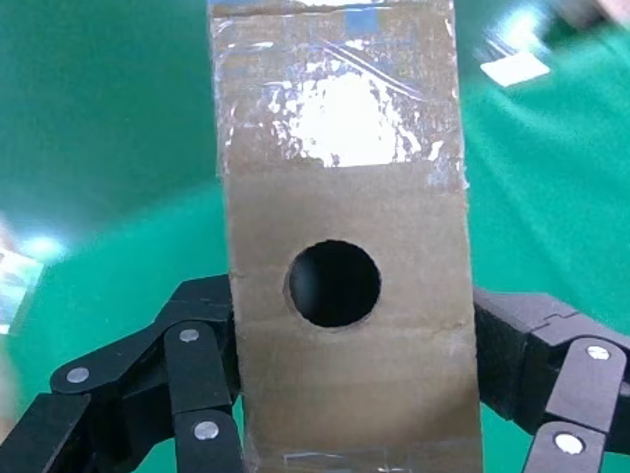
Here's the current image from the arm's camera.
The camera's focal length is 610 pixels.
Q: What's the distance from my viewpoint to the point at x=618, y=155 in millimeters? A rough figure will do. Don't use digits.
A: Seven hundred three millimetres
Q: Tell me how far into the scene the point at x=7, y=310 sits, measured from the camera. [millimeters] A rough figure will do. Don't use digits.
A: Five hundred thirteen millimetres
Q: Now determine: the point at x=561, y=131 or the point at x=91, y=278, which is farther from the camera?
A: The point at x=561, y=131
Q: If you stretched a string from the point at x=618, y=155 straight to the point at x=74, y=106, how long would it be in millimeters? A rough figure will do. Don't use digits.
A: Five hundred ninety-six millimetres
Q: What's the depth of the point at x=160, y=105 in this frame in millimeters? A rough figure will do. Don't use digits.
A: Six hundred fourteen millimetres
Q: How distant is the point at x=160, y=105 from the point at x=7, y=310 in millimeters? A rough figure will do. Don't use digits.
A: Two hundred forty-eight millimetres
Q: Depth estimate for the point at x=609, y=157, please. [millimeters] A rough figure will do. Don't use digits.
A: Six hundred ninety-nine millimetres
